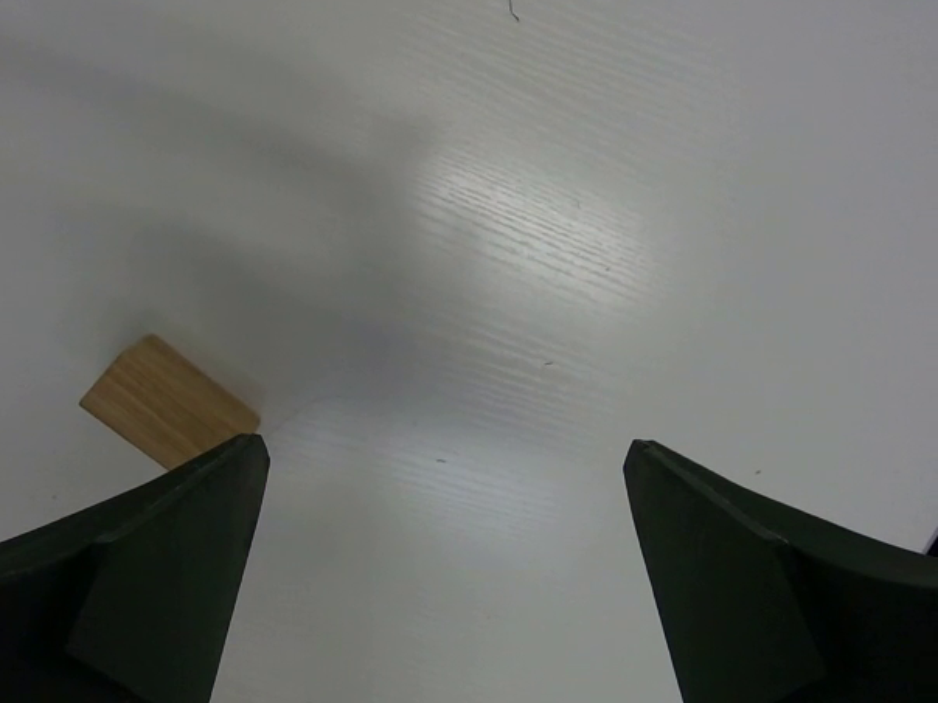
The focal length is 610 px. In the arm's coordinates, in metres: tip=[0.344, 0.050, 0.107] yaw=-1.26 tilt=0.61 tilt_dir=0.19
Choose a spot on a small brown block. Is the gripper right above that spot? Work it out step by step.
Small brown block: pixel (152, 396)
Spot straight below the gripper: (419, 347)
Error right in the picture ~ -0.105 m
Error up in the picture ~ -0.012 m
Picture right, in the arm's axes = (cos(yaw), sin(yaw)) = (cos(-1.26), sin(-1.26)) = (0.306, -0.952)
Picture up, in the arm's axes = (-sin(yaw), cos(yaw)) = (0.952, 0.306)
Move = error right * picture right + error up * picture up = -0.105 * (0.306, -0.952) + (-0.012) * (0.952, 0.306) = (-0.044, 0.096) m
Target = tip + move = (0.344, 0.050) + (-0.044, 0.096) = (0.300, 0.146) m
Length of the move = sqrt((-0.044)**2 + 0.096**2) = 0.106 m
Lined up (within 0.02 m)? 0.106 >= 0.02, so no
